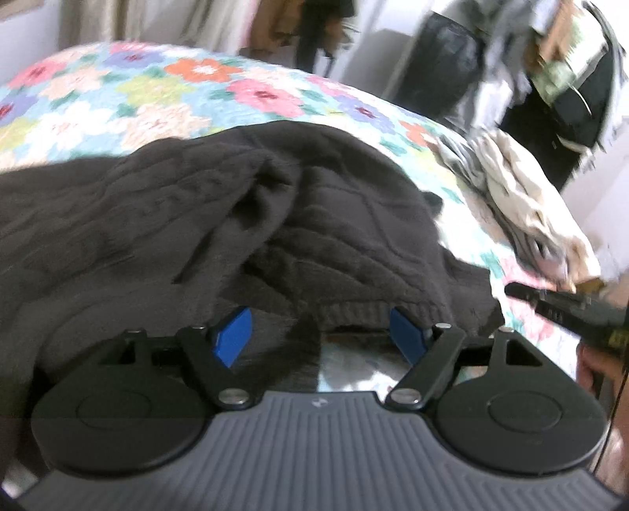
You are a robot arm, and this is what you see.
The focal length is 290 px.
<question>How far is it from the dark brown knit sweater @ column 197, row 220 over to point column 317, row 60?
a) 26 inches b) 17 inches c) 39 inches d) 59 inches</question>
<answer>c) 39 inches</answer>
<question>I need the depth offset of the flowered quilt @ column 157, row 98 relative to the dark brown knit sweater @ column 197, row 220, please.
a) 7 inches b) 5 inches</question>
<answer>a) 7 inches</answer>
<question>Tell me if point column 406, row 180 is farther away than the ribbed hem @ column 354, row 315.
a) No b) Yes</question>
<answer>b) Yes</answer>
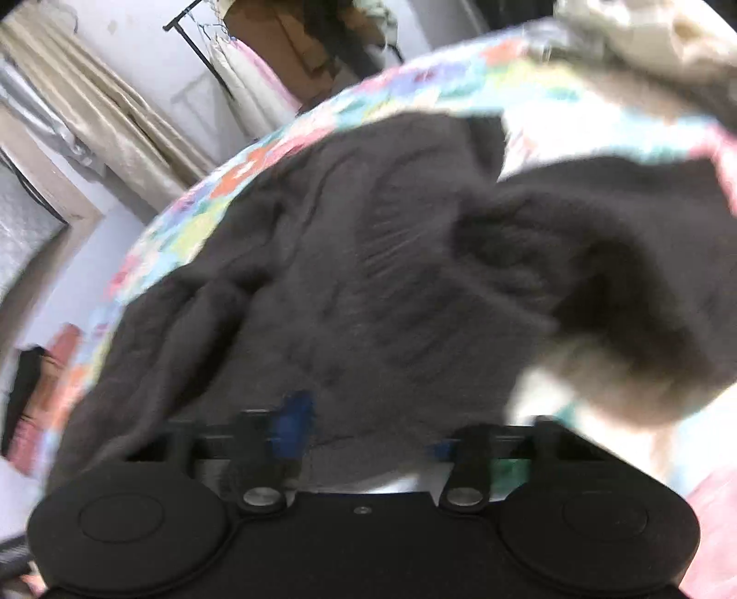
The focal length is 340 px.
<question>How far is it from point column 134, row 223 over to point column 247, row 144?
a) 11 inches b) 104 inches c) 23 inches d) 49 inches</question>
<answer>c) 23 inches</answer>
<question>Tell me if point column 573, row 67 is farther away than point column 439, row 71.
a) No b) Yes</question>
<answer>a) No</answer>
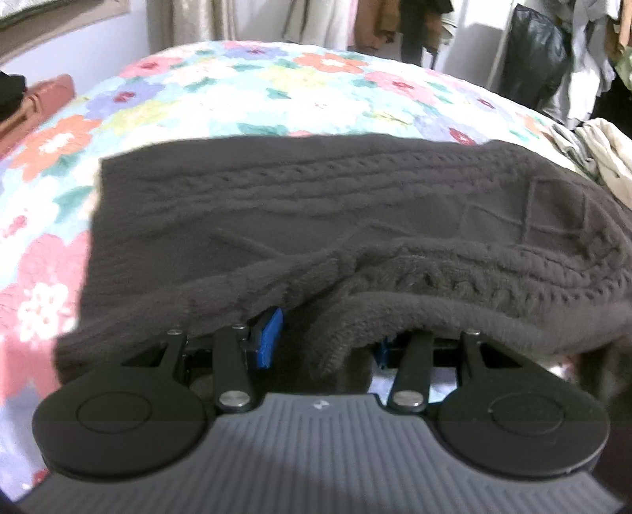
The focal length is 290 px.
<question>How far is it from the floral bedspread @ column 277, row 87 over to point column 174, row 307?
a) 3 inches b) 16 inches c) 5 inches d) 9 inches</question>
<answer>b) 16 inches</answer>
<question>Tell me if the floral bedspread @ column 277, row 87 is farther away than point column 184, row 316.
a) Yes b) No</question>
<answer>a) Yes</answer>
